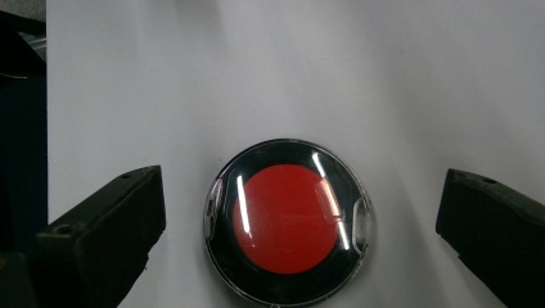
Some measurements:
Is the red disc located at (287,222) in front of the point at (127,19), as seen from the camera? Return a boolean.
true
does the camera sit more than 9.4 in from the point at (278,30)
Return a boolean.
false
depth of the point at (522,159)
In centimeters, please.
The point at (522,159) sits about 10.9 cm away.
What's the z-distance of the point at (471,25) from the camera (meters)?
Estimated at 0.131 m.
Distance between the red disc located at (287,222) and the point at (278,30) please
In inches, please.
That's roughly 3.8 in.
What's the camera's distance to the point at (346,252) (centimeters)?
Approximately 9.6 cm.
